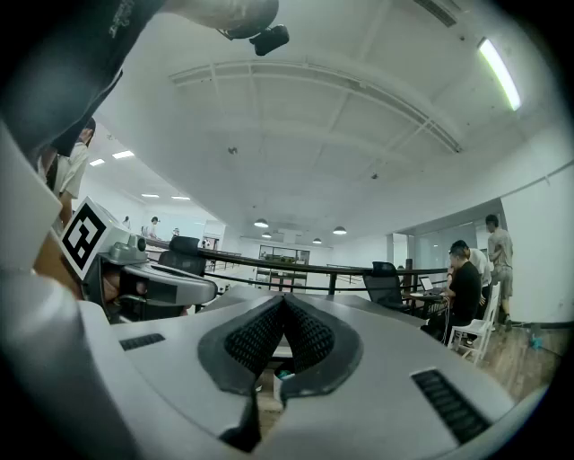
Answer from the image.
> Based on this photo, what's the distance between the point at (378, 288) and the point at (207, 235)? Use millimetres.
6234
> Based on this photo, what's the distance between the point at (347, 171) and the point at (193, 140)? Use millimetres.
4110
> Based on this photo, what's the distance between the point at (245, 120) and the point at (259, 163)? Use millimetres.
1315
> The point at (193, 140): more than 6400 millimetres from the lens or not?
no
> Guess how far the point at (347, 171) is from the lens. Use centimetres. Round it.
344
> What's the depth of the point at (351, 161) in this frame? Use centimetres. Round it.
306
